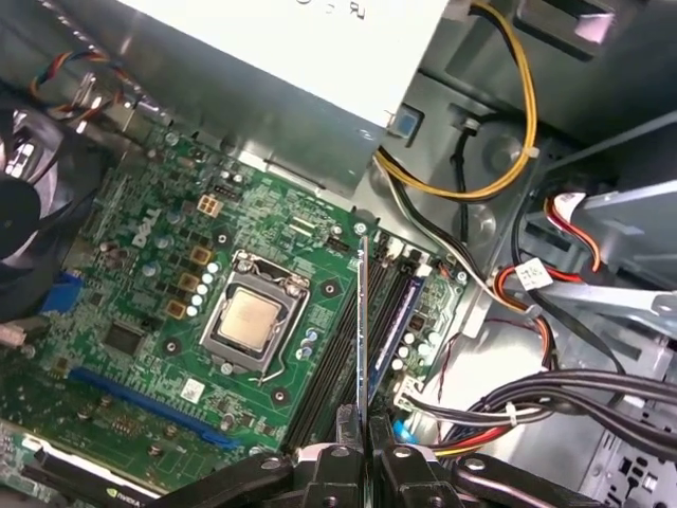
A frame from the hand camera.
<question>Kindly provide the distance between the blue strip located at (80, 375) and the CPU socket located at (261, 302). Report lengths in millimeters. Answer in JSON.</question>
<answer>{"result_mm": 116}</answer>
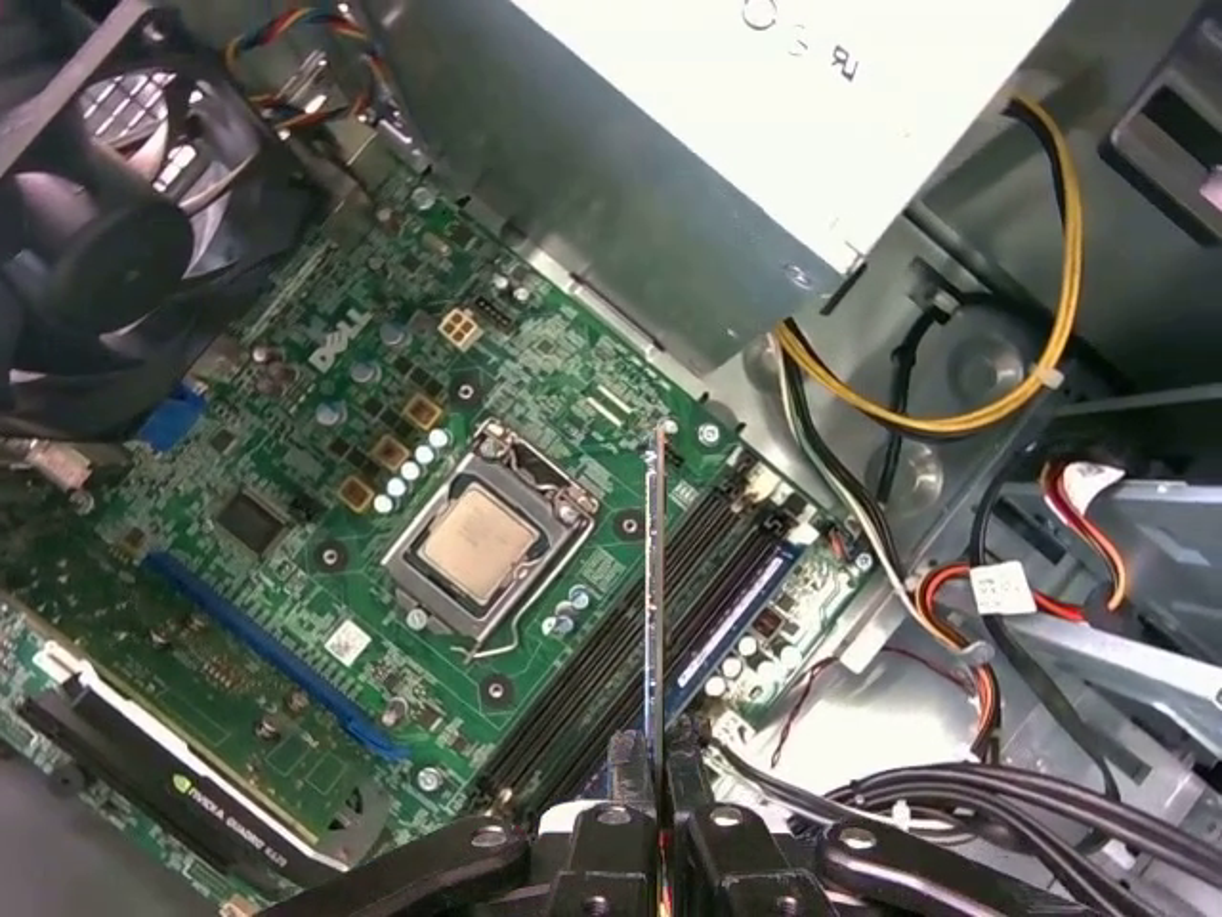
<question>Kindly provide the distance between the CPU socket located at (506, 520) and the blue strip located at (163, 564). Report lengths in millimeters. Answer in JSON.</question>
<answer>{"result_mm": 116}</answer>
